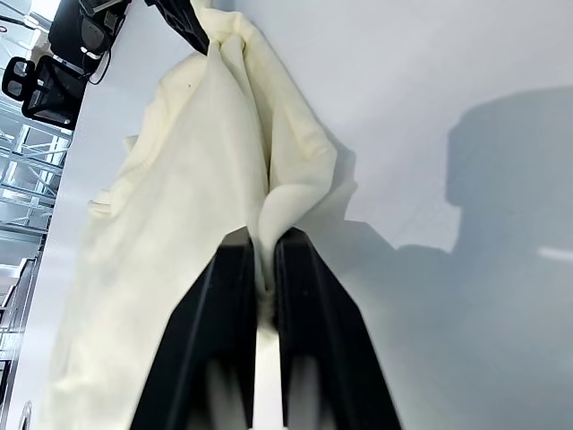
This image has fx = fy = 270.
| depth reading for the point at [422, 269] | 3 inches. |
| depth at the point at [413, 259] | 3 inches. |
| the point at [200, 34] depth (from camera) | 8 inches. |
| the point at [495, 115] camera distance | 3 inches. |
